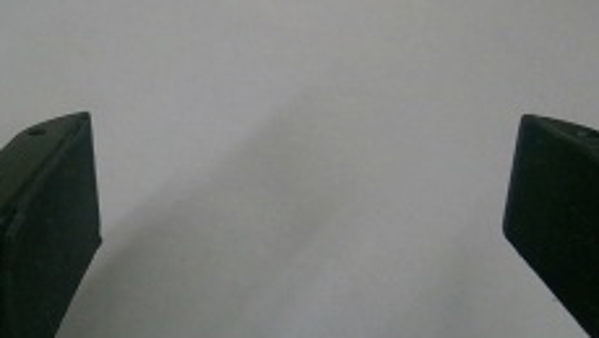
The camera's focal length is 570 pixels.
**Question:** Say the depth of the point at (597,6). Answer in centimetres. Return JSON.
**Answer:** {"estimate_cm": 22.8}

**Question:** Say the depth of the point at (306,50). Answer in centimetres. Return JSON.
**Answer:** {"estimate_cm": 16.9}

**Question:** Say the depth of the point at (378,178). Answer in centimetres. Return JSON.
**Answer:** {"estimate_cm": 16.0}

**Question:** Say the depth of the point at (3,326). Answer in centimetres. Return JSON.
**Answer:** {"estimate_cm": 6.5}

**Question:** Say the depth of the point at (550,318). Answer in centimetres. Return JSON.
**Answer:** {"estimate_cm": 16.2}

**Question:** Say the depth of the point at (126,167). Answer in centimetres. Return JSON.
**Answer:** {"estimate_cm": 13.5}

